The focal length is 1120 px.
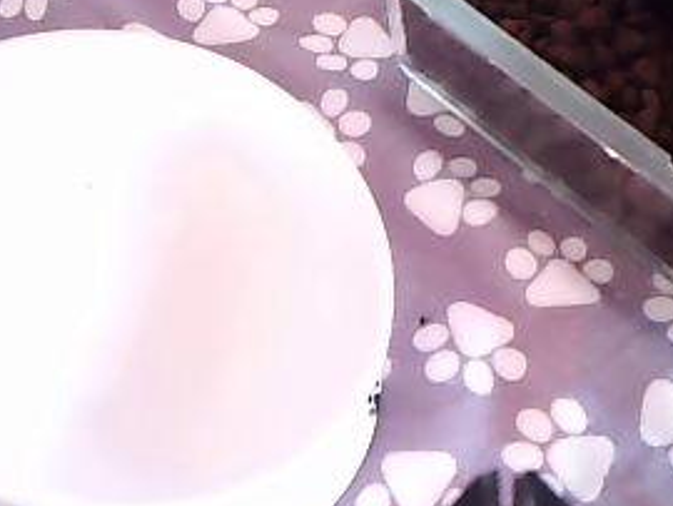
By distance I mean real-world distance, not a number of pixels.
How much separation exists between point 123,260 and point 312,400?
7.2 cm

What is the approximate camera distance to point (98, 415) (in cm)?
28.5

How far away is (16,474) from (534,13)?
211 millimetres

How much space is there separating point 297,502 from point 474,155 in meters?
0.136

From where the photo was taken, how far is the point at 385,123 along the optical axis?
0.385 metres

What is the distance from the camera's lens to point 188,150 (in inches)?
12.48

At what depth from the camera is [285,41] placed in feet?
1.326

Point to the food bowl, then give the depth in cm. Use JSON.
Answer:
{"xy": [100, 277], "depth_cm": 31.0}

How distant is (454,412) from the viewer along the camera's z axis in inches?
12.98

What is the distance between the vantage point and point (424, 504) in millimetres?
316

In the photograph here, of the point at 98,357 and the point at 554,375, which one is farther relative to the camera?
the point at 554,375

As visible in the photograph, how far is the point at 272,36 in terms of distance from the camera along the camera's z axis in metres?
0.406

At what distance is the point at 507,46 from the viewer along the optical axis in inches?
12.67

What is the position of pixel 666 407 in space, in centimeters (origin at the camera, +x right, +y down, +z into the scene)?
(9.8, 4.6, 32.7)

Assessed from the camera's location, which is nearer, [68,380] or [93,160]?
[68,380]

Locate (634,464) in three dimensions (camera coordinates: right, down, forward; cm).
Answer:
(8.6, 6.2, 32.0)

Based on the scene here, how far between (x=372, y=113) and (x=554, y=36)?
71 millimetres

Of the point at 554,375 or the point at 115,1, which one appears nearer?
the point at 554,375
